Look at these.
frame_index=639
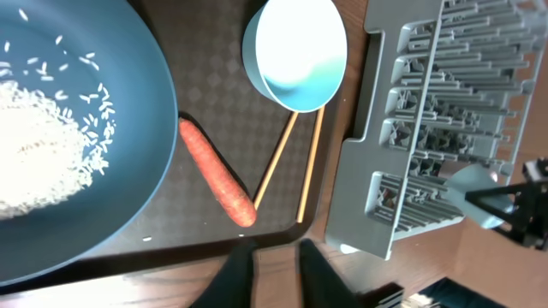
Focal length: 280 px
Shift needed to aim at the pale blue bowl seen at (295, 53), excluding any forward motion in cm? right by 2.3 / up by 3.7
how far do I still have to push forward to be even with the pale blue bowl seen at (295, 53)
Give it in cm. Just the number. 26.3
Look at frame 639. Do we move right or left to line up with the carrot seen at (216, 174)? left
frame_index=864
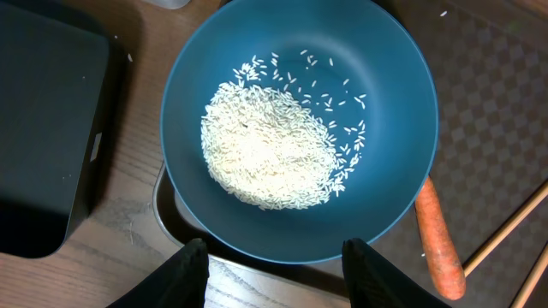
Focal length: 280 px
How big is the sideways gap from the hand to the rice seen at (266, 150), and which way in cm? left by 0.7
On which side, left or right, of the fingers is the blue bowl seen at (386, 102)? right
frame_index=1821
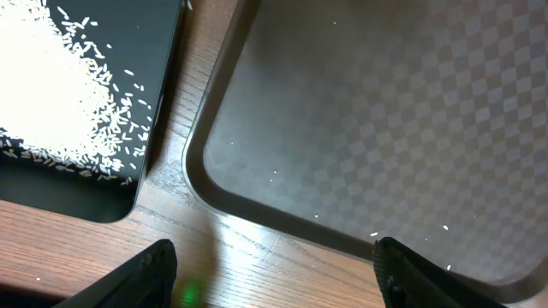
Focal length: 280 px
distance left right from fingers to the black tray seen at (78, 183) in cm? left by 16.5
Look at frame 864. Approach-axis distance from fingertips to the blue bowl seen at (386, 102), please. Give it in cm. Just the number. 15.8
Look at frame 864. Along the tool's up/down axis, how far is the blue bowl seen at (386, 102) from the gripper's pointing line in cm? up by 0.9
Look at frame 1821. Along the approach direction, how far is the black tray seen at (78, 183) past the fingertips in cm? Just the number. 12.5
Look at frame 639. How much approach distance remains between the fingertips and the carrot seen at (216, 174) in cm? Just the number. 16.1
